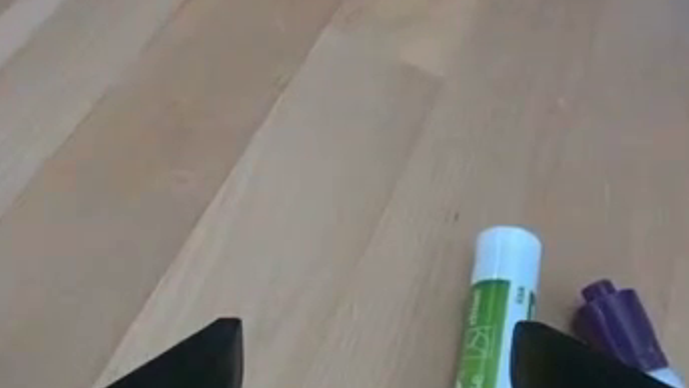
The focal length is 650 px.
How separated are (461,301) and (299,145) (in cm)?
7.0

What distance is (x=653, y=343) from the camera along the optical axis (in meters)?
0.183

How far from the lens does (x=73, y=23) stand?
0.216 metres

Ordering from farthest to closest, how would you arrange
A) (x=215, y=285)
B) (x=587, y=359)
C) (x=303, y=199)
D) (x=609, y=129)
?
(x=609, y=129), (x=303, y=199), (x=215, y=285), (x=587, y=359)

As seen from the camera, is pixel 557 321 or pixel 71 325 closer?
pixel 71 325

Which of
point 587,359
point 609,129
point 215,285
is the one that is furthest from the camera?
point 609,129

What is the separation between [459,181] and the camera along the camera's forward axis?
216 millimetres

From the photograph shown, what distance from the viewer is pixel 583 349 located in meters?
0.091

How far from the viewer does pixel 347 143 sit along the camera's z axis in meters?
0.214

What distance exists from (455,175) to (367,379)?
0.254 feet

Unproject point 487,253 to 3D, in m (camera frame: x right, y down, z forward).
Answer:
(0.041, 0.017, 0.187)

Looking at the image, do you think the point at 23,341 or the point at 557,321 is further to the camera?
the point at 557,321

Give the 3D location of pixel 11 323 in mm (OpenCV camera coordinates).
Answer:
(-85, 33, 159)

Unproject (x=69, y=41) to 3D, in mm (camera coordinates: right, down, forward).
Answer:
(-91, -50, 211)

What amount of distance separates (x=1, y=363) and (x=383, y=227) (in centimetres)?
11.2

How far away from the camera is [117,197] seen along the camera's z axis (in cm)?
18.5

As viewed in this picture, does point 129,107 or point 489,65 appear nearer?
point 129,107

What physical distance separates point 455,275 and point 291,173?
59 millimetres

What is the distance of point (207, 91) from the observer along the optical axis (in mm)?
213

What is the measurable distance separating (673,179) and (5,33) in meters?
0.234

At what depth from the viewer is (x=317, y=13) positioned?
24.3 centimetres

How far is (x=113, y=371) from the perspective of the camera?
0.158 m

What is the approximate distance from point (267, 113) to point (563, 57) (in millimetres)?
122
